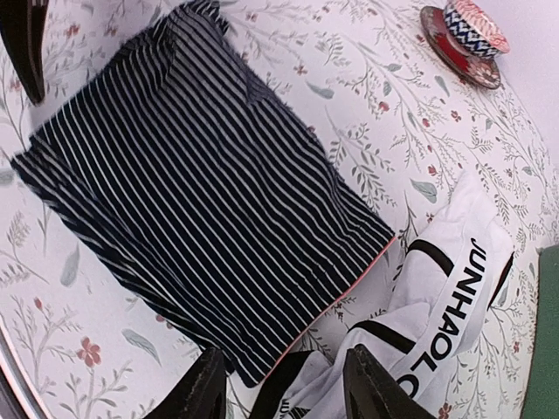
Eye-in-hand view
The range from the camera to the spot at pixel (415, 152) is 26.0 centimeters.
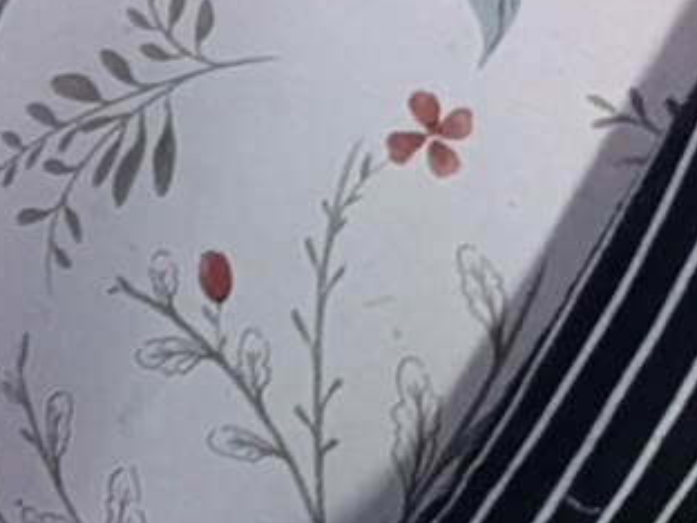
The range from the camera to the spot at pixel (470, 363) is 10.4 centimeters.
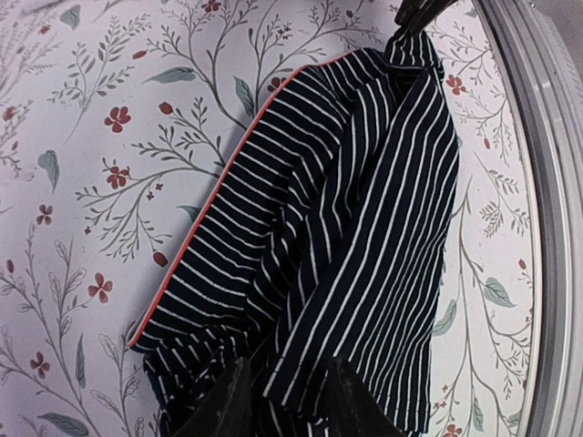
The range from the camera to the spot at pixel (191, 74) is 16.5 centimeters.
